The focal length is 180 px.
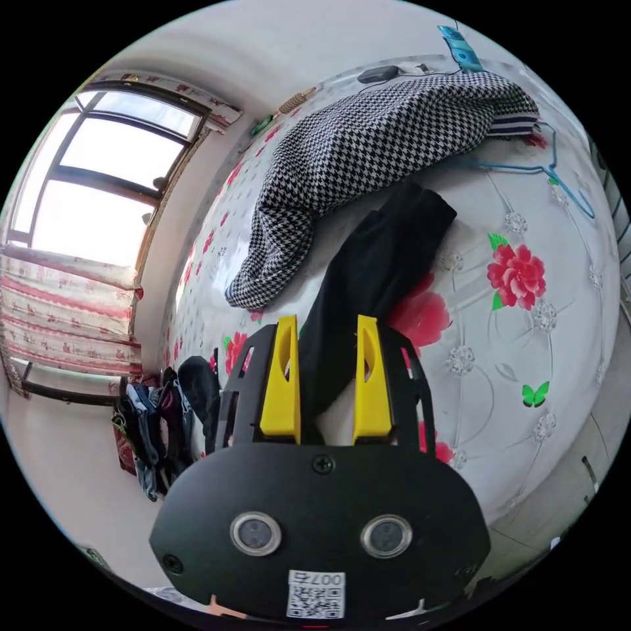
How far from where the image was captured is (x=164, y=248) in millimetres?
1016

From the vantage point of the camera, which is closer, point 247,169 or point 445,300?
point 445,300

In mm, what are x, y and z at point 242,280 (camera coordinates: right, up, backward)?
(-149, 80, -345)

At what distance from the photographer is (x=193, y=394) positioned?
483mm

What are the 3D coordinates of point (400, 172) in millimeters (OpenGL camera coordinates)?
(104, 183, -170)

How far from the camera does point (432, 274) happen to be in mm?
177

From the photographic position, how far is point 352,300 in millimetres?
211

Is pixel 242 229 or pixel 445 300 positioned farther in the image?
pixel 242 229

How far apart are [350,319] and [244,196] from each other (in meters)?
0.70

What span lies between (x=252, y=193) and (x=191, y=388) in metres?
0.70

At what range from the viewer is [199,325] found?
0.64 metres

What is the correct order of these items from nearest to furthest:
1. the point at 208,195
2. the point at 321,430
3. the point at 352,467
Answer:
the point at 352,467 → the point at 321,430 → the point at 208,195

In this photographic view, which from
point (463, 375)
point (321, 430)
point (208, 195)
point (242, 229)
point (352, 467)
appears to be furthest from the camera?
point (208, 195)

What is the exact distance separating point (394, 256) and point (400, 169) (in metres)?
0.12

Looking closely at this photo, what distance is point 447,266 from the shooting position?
16.6cm

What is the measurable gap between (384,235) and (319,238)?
0.15 m

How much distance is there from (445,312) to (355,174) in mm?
199

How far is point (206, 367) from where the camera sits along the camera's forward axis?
479mm

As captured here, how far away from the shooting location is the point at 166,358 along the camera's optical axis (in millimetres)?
1123

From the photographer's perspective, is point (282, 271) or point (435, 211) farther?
point (282, 271)

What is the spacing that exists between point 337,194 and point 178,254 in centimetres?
144.4

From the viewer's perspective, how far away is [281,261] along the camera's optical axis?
287 mm

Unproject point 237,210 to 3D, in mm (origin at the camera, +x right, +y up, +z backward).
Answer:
(-308, 427, -604)
